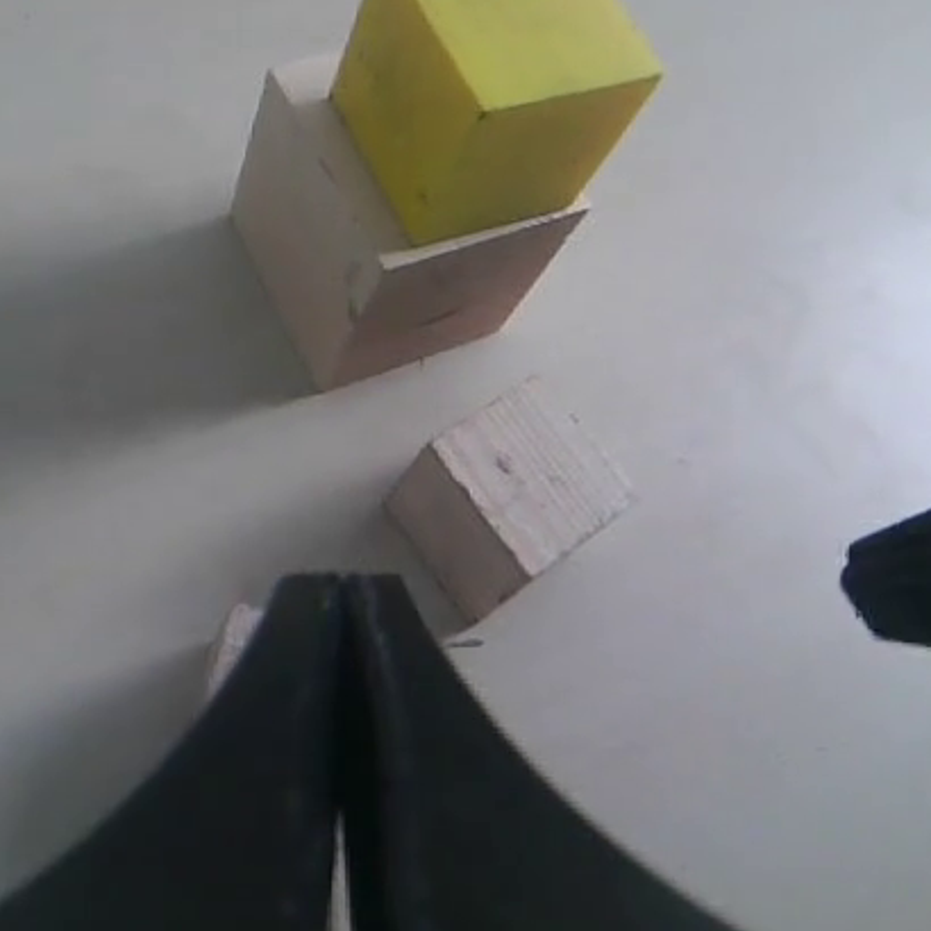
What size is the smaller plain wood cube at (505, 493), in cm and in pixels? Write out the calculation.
Actual size ≈ 6.5 cm
Opposite edges: (423, 555), (583, 435)
Size in the image = √((583 - 423)² + (555 - 435)²) = 200 px
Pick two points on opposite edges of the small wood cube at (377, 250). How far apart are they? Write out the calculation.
Actual size ≈ 10.9 cm
Opposite edges: (242, 171), (503, 323)
Size in the image = √((503 - 242)² + (323 - 171)²) = 302 px
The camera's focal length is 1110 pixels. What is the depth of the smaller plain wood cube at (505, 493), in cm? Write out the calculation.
Distance from the camera = focal length · actual size / size in the image = 1110 · 6.5 / 200 = 36.1 cm
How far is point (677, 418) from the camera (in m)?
0.428
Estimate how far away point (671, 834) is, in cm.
34.9
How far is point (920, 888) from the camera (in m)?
0.362
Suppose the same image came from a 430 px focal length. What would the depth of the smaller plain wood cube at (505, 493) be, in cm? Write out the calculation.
Distance from the camera = focal length · actual size / size in the image = 430 · 6.5 / 200 = 14.0 cm
